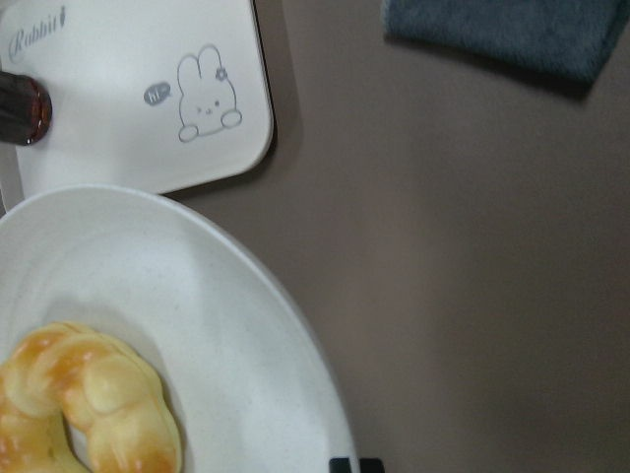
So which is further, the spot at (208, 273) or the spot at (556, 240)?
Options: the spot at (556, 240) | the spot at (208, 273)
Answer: the spot at (556, 240)
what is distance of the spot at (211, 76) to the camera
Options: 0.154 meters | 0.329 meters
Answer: 0.329 meters
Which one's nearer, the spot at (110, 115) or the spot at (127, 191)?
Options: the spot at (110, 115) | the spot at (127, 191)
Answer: the spot at (127, 191)
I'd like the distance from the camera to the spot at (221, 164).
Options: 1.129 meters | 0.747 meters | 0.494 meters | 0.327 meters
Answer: 0.327 meters
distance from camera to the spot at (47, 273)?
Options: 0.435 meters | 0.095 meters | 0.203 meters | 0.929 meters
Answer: 0.203 meters
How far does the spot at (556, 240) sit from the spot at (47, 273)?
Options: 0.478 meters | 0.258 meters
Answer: 0.258 meters
